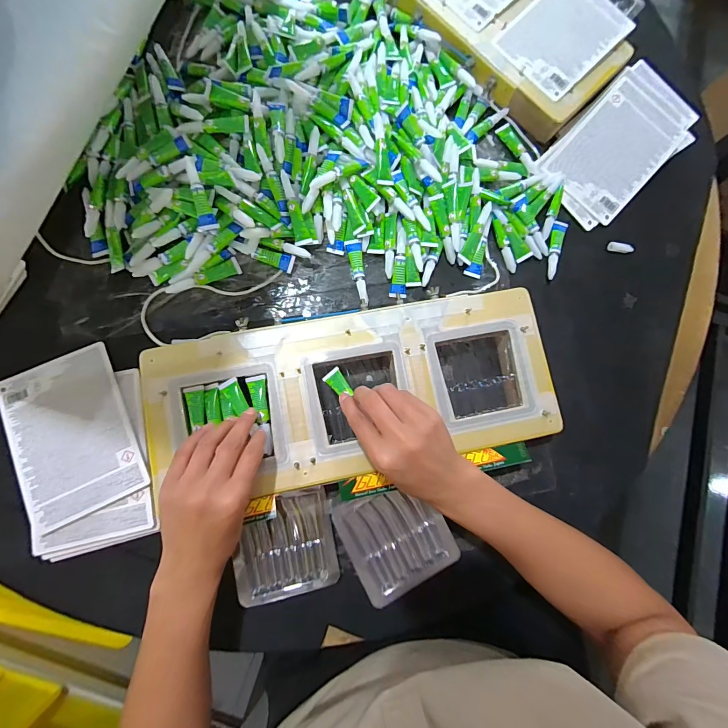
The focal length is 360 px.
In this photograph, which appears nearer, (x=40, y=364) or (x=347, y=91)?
(x=40, y=364)

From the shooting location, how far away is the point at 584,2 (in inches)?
18.56

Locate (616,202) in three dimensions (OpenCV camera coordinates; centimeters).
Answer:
(32.9, -21.0, 46.9)

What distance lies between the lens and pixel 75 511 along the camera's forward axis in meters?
0.357

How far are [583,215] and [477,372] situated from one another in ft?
0.828

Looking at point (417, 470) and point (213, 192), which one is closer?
point (417, 470)

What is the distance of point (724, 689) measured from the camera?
0.218 metres

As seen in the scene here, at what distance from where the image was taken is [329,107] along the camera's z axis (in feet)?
1.380

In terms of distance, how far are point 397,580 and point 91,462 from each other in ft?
1.100

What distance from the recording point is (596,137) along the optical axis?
1.542 ft

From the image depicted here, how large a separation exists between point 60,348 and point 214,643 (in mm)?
349

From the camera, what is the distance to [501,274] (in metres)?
0.453

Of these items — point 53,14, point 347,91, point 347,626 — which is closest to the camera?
point 53,14

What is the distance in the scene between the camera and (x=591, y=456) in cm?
42.4

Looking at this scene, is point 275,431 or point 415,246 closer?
point 275,431

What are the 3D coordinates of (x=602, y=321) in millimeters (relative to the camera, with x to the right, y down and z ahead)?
(305, -55, 461)

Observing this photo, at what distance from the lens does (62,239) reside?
413 millimetres

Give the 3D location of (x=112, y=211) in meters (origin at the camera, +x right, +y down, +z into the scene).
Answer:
(-0.287, -0.173, 0.410)

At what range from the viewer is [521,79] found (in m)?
0.454

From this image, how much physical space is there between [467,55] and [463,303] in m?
0.345

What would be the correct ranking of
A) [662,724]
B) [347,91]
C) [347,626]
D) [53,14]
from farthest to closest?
[347,91]
[347,626]
[53,14]
[662,724]

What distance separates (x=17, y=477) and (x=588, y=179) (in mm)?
743

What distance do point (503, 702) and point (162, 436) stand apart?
1.157 feet
